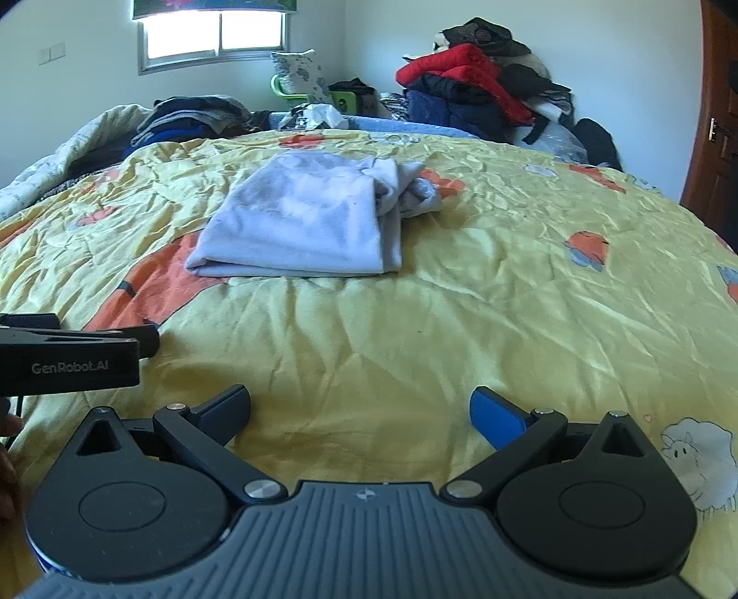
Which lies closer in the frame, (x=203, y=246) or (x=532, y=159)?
(x=203, y=246)

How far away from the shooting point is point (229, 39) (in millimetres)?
1593

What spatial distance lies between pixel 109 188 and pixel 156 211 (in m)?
0.197

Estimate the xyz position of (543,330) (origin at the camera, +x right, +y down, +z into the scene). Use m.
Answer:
(0.103, 0.013, 0.178)

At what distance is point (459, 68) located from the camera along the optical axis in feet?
3.854

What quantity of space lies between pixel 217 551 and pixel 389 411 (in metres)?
0.106

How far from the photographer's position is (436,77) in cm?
125.8

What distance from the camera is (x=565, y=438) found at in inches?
3.05

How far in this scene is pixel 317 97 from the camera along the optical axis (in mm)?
1851

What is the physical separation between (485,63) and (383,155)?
1.200 m

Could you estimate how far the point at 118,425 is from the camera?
65mm

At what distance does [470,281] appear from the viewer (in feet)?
0.710

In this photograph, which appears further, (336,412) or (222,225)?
(222,225)

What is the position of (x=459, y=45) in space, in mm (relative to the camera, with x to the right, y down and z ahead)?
(420, -1163, 1143)

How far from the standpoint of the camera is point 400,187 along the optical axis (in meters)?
0.259

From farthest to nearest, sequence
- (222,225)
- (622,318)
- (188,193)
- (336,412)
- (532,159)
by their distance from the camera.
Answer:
1. (532,159)
2. (188,193)
3. (222,225)
4. (622,318)
5. (336,412)

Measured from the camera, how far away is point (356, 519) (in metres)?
0.049

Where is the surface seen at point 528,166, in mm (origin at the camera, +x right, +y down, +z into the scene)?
(281, -244, 504)

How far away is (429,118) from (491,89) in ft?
1.064

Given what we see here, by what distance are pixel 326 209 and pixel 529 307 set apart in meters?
0.148

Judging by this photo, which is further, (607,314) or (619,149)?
(619,149)

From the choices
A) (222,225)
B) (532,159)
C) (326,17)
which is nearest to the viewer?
(222,225)

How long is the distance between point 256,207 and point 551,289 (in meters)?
0.225
